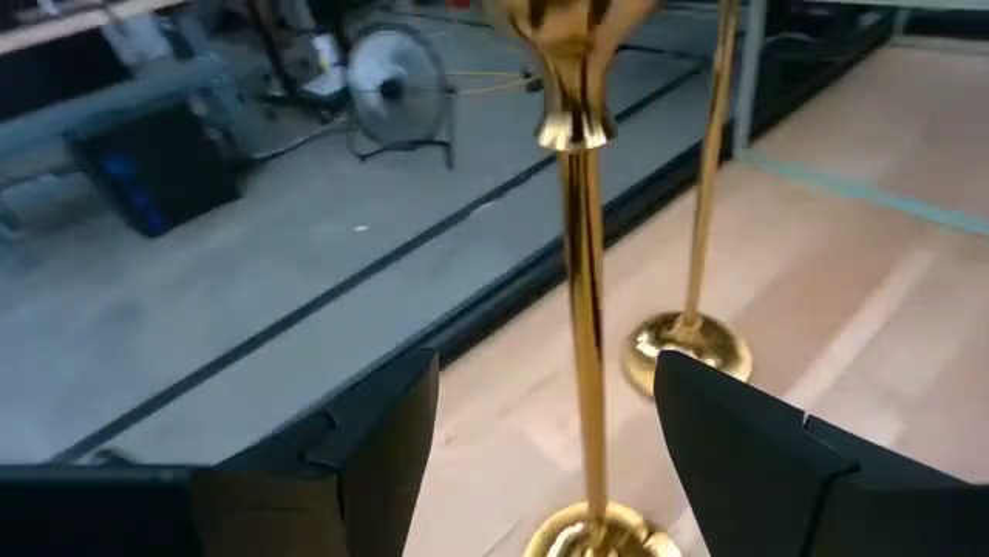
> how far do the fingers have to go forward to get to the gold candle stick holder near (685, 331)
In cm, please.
Roughly 15.9cm ahead of the tips.
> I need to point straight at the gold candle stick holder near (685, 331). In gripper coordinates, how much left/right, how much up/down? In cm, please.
Move the gripper 9.4cm right and 6.6cm down.
